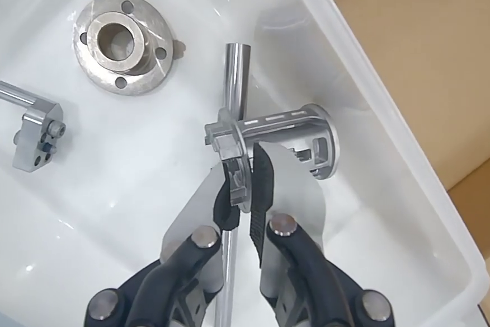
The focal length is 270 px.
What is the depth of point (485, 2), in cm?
20.7
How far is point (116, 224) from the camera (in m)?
0.198
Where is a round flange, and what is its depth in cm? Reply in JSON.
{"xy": [121, 44], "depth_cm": 16.5}
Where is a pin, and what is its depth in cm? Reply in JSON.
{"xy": [36, 129], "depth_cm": 15.6}
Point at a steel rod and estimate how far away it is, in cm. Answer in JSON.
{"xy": [236, 80], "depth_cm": 15.8}
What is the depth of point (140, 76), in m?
0.169
